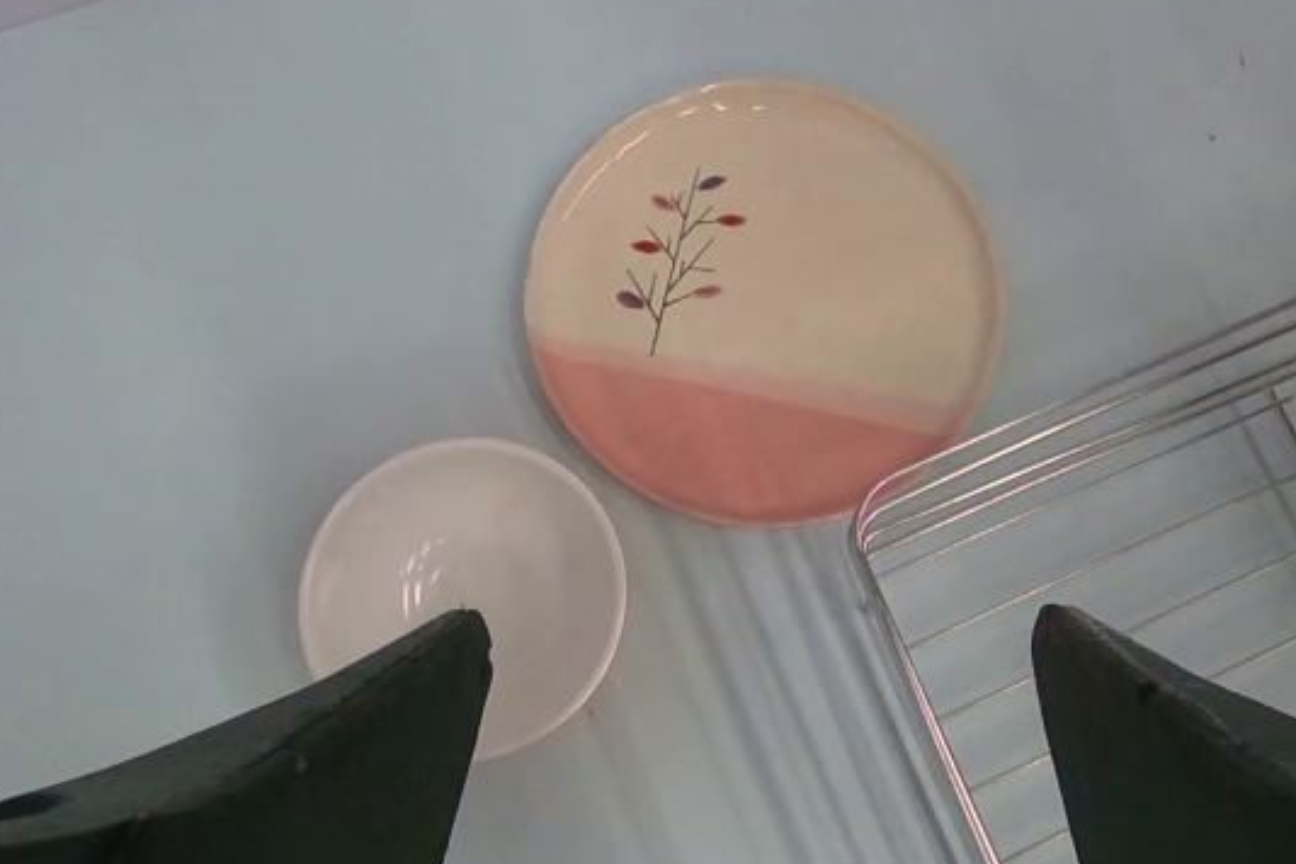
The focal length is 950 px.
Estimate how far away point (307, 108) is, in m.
0.43
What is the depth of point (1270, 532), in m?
0.42
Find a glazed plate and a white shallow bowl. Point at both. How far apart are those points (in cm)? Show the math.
Glazed plate: at (763, 299), depth: about 42.1 cm
White shallow bowl: at (481, 525), depth: about 39.4 cm
Gap in the image plane: about 15.4 cm
Depth gap = 42.1 - 39.4 = 2.7 cm
Total distance = sqrt(gap in the image plane^2 + depth gap^2) = sqrt(15.4^2 + 2.7^2) = 15.6 cm
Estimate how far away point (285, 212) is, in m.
0.42
